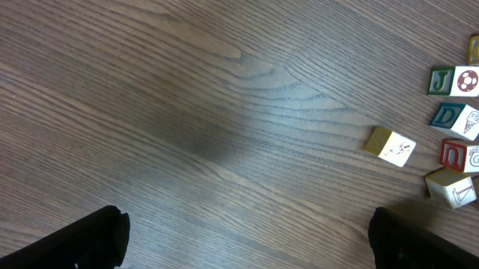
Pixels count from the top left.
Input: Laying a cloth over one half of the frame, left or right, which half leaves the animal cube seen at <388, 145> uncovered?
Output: left
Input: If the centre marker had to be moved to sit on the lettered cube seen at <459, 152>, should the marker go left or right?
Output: right
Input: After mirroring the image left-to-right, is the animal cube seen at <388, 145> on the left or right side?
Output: left
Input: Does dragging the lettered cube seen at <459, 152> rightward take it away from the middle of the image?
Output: yes
